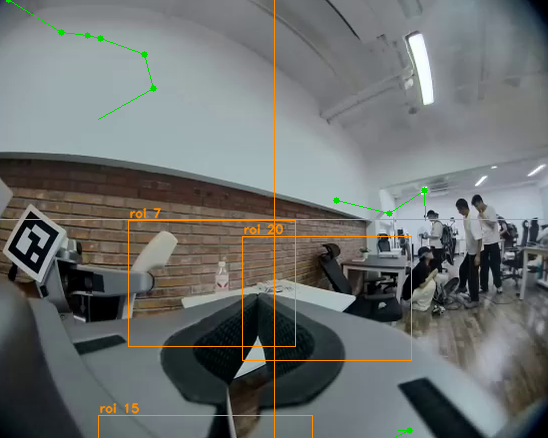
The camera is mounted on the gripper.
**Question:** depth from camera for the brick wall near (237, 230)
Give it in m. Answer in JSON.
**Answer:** {"answer_m": 0.99}

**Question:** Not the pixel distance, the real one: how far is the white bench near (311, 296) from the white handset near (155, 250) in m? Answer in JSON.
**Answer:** {"answer_m": 0.88}

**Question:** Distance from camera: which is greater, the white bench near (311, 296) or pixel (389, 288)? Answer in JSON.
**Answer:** {"answer": "pixel (389, 288)"}

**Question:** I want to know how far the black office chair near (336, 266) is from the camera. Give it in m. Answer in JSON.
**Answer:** {"answer_m": 1.56}

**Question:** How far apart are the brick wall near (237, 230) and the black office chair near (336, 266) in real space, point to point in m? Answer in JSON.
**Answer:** {"answer_m": 1.18}

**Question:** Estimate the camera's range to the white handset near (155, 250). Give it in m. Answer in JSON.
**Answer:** {"answer_m": 0.17}

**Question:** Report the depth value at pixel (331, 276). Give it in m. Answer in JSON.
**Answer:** {"answer_m": 1.29}

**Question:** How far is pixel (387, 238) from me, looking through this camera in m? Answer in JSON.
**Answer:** {"answer_m": 2.86}

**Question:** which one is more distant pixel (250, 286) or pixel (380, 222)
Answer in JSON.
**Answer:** {"answer": "pixel (380, 222)"}

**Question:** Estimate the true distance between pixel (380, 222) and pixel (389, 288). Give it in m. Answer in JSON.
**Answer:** {"answer_m": 1.67}

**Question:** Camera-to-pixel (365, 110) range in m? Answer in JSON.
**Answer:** {"answer_m": 2.00}

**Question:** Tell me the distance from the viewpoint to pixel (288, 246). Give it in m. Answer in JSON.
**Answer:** {"answer_m": 1.31}

